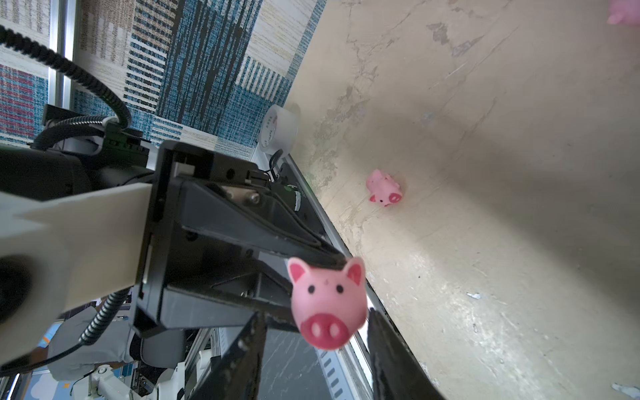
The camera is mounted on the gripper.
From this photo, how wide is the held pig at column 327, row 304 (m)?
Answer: 0.031 meters.
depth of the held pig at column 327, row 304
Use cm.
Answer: 8.5 centimeters.
